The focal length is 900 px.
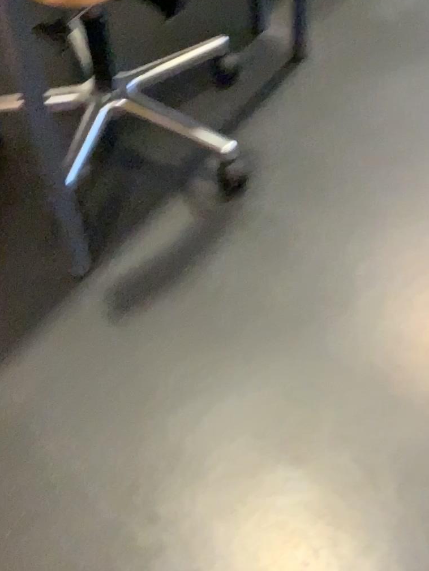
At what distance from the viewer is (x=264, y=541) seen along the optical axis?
1.30 meters

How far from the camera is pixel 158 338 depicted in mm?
1559

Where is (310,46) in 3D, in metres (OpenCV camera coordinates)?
(0.22, -0.55, 2.08)

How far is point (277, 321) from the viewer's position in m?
1.56

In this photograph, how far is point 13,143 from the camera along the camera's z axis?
1.92 m

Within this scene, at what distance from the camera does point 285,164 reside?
5.98 feet

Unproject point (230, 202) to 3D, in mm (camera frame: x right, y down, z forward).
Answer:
(31, -162, 1760)

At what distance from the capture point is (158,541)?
1316mm

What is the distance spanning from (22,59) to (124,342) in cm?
86

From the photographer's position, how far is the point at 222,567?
4.21 feet

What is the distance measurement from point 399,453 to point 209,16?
123 cm

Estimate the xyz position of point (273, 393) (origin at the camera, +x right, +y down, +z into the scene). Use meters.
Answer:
(0.09, 0.18, 1.47)

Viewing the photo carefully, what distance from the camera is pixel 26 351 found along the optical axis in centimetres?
156

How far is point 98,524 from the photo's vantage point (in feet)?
4.39
